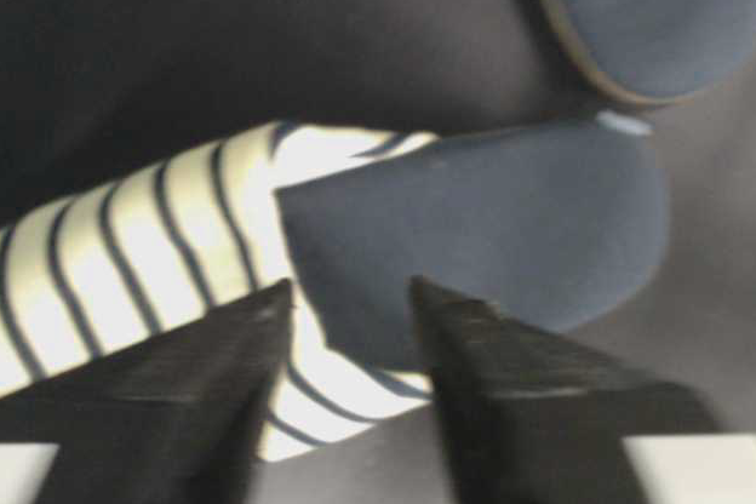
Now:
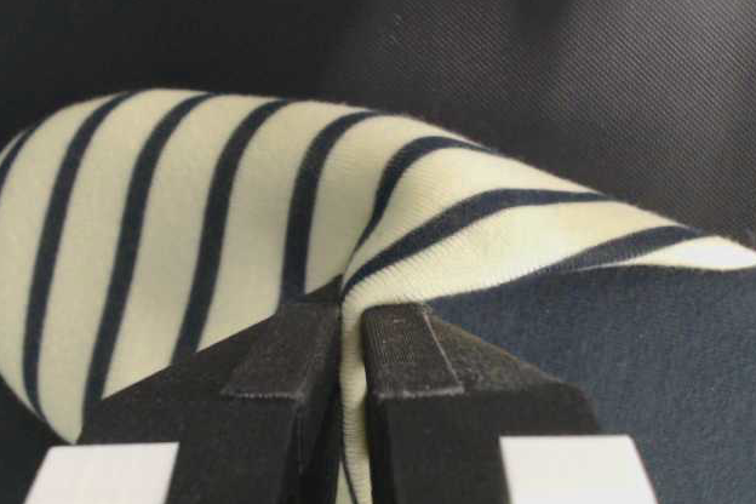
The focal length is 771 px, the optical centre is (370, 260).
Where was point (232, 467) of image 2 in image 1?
on the gripper
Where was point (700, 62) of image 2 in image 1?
out of view
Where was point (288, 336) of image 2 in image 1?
on the gripper
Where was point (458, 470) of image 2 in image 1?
on the gripper
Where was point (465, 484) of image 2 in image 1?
on the gripper
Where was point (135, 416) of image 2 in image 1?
on the gripper
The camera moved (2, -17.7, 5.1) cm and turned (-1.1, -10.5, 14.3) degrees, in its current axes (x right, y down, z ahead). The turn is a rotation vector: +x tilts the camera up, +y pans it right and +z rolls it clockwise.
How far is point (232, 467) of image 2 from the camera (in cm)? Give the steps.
Same point in image 1: it moves with the camera, so can't triangulate
Depth by eye ≈ 7.4 cm
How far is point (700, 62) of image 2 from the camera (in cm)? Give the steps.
Same point in image 1: out of view, so can't triangulate
Depth by eye ≈ 19.2 cm
